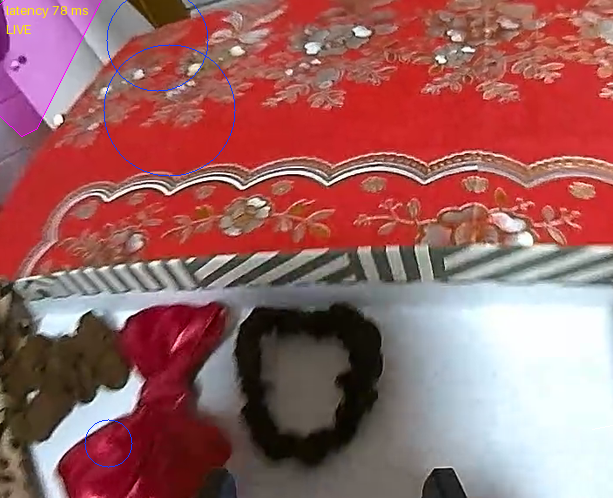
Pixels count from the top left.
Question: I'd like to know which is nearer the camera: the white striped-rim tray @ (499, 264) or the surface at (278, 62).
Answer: white striped-rim tray @ (499, 264)

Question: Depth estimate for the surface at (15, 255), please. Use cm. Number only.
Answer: 34

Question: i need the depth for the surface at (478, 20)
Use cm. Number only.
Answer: 34

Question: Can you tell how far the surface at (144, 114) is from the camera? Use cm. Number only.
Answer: 40

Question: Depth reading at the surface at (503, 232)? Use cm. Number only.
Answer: 22

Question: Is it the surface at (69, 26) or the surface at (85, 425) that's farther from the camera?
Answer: surface at (69, 26)

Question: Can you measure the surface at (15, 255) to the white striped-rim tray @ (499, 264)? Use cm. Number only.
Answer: 32

